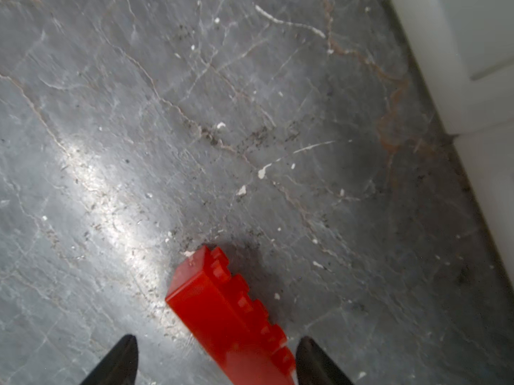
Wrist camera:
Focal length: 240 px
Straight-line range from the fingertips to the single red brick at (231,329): 8 mm.
